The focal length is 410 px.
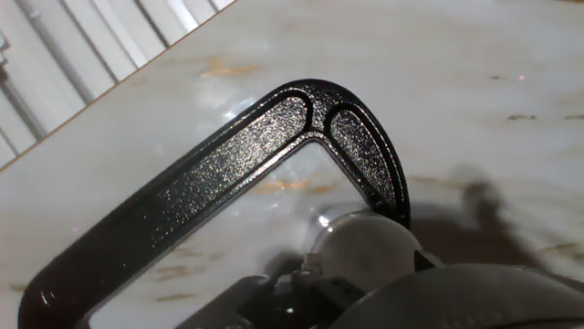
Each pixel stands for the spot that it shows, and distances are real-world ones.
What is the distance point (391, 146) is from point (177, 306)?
195 millimetres

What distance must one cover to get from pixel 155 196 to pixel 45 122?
0.338ft

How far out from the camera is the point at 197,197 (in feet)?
0.963

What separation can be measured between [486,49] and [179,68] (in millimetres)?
235

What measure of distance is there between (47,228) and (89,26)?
153 millimetres

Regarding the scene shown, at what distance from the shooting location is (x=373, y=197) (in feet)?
0.975

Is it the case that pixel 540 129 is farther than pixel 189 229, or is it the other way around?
pixel 540 129

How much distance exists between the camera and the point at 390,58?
31.6 cm

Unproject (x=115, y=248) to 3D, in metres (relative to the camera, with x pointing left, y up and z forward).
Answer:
(0.128, -0.057, 0.291)

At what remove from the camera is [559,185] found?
1.045 feet

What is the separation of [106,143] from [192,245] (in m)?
0.099

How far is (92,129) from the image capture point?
1.007 ft

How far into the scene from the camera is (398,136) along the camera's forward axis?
1.032 feet

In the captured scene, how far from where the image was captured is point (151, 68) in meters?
0.310

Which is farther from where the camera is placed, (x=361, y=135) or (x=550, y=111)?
(x=550, y=111)

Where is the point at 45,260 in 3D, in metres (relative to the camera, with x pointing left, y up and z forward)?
(0.185, -0.069, 0.303)

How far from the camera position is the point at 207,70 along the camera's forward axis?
0.311m

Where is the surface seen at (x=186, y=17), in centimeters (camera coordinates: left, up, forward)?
(8.4, 11.2, 31.4)

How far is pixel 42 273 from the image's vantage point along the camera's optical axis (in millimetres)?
289

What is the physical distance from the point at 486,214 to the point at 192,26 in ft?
0.872

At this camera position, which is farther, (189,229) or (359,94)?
(359,94)
